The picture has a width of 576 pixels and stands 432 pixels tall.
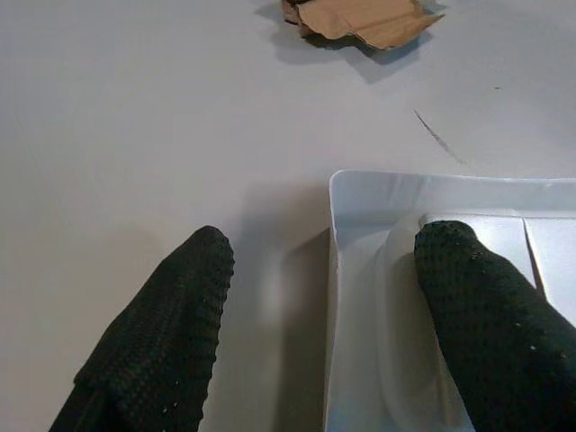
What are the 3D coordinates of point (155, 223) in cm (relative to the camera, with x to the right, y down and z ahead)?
(-5.3, 0.2, 14.1)

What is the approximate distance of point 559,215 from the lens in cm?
12.5

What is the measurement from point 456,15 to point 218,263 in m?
0.231

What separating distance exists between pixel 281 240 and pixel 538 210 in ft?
0.291

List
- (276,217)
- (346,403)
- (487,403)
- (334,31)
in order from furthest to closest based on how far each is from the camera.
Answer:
(334,31) > (276,217) > (346,403) > (487,403)

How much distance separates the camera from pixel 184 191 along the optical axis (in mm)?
150

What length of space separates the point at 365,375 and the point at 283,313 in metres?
0.036

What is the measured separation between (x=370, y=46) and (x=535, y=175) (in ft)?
0.376

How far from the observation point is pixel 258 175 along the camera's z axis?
0.155 metres

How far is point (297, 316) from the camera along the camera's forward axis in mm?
120

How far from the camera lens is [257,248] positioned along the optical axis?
0.442ft

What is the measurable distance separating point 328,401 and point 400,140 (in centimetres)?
12.2

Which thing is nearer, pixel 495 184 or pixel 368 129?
pixel 495 184

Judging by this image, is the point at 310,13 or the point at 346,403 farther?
the point at 310,13

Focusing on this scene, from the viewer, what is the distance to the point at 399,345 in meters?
0.091

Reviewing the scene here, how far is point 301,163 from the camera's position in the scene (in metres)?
0.160

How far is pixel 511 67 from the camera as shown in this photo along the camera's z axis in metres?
0.199

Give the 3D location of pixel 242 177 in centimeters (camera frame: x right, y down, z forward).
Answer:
(-2.1, -1.7, 15.5)

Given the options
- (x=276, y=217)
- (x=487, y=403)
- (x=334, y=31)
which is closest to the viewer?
(x=487, y=403)

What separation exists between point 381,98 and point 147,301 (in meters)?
0.161

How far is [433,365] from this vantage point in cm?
8.6

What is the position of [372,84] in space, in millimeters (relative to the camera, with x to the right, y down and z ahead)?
(43, -72, 195)
